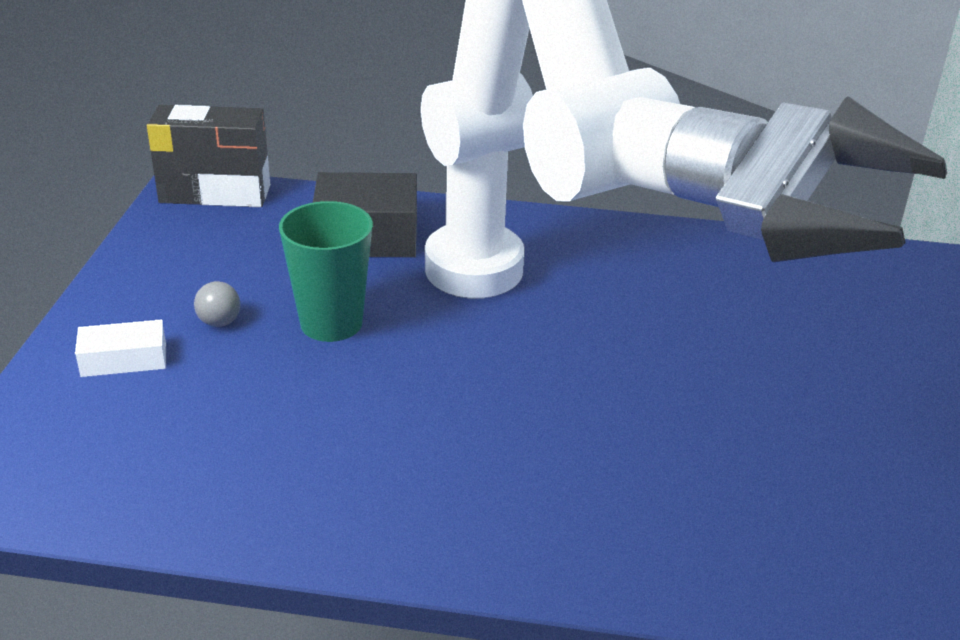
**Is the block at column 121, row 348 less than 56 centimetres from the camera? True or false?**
false

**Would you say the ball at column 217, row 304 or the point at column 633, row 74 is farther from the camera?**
the ball at column 217, row 304

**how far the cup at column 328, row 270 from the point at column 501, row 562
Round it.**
32 centimetres

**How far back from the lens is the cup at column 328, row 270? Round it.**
106 centimetres

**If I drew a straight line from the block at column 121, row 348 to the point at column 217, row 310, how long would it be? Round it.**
9 centimetres

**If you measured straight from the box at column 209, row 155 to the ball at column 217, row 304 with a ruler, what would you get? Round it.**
24 centimetres

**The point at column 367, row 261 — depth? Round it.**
109 centimetres

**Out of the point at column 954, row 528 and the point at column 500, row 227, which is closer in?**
the point at column 954, row 528

